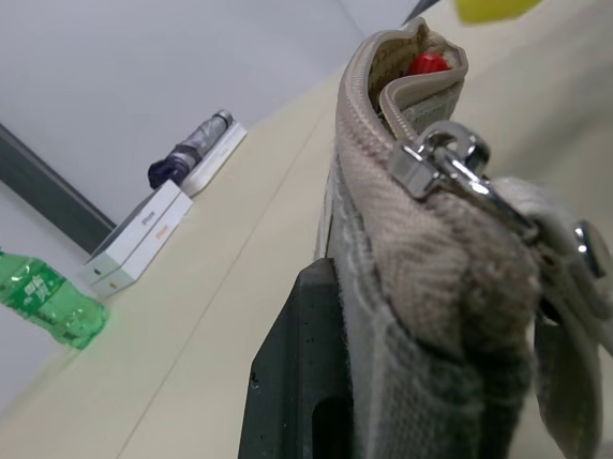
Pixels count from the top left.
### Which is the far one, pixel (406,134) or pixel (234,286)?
Pixel (234,286).

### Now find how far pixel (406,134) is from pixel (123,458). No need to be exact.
268 mm.

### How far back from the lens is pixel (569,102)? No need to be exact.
215 mm.

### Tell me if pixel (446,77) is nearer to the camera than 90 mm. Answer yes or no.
No.

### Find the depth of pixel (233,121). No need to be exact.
775 mm.

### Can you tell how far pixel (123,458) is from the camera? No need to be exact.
252 mm.

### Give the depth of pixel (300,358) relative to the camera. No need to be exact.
61 mm.

